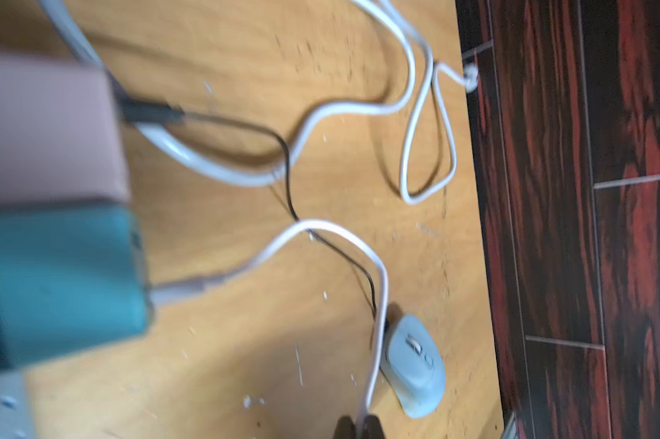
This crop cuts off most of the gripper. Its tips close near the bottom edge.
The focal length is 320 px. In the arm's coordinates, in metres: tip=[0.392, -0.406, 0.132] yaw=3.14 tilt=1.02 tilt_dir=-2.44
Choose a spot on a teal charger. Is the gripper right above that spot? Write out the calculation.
Teal charger: at (33, 279)
Where the gripper would land: (179, 370)
Gap right in the image ≈ -0.065 m
Gap up in the image ≈ 0.042 m
Image right, in the arm's axes = (cos(yaw), sin(yaw)) = (cos(3.14), sin(3.14)) = (-1.000, 0.002)
Image up, in the arm's axes = (-sin(yaw), cos(yaw)) = (-0.002, -1.000)
Move = gap right × image right + gap up × image up = -0.065 × (-1.000, 0.002) + 0.042 × (-0.002, -1.000) = (0.065, -0.042) m
New position = tip + move = (0.392, -0.406) + (0.065, -0.042) = (0.457, -0.448) m
Distance to move = √(0.065² + (-0.042)²) = 0.077 m
Lined up (within 0.02 m)? 0.077 ≥ 0.02, so no
